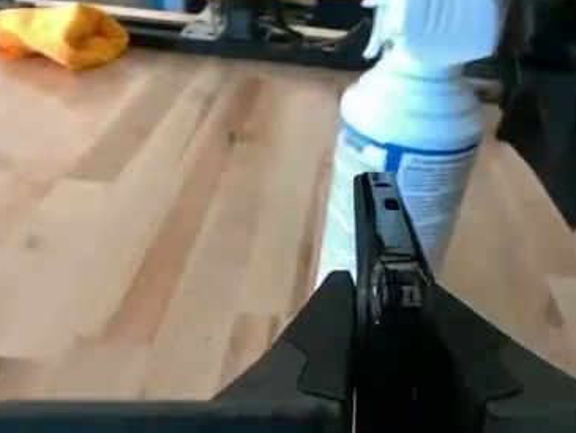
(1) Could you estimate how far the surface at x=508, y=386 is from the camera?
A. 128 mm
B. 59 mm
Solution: B
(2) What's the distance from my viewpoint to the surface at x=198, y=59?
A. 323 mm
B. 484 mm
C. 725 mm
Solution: C
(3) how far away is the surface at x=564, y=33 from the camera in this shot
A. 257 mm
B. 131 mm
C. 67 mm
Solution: A
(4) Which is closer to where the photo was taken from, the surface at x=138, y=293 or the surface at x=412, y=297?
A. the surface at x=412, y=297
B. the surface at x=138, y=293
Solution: A
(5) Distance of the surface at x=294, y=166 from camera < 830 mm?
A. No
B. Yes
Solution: B
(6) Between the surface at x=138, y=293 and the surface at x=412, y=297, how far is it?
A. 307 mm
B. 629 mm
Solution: A
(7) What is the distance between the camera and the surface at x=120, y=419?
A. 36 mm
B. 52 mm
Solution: A
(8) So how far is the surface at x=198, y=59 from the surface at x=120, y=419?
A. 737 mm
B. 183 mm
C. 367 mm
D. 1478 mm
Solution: A
